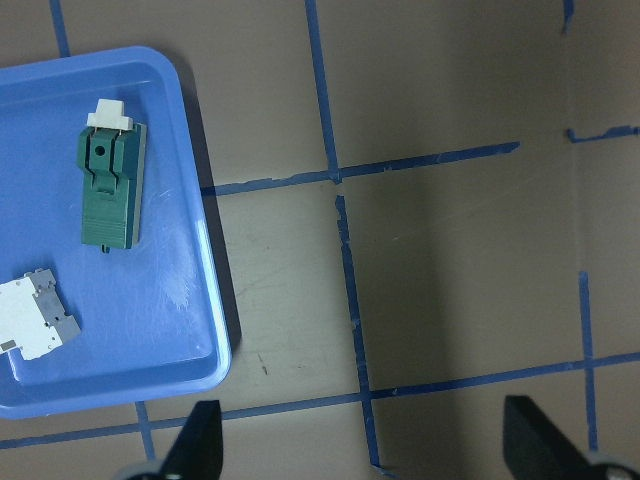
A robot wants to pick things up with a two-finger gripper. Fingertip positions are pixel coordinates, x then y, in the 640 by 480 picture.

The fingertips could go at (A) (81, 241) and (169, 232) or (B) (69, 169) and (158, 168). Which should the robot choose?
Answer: B

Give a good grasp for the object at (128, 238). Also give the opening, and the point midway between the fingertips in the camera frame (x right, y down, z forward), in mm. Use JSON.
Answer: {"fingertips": [[79, 173], [148, 182]], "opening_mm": 66, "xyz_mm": [-200, -61, 444]}

